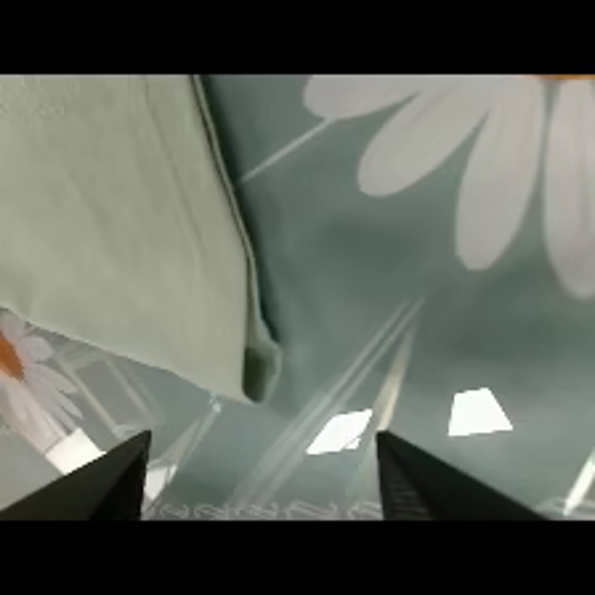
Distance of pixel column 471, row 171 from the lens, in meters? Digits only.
0.129
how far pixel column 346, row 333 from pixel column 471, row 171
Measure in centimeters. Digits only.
6.6
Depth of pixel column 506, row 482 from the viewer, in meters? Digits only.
0.182
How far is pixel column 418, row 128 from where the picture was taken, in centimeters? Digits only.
13.0
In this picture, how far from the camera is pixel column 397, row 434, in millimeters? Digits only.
198
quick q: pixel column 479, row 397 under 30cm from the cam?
Yes.
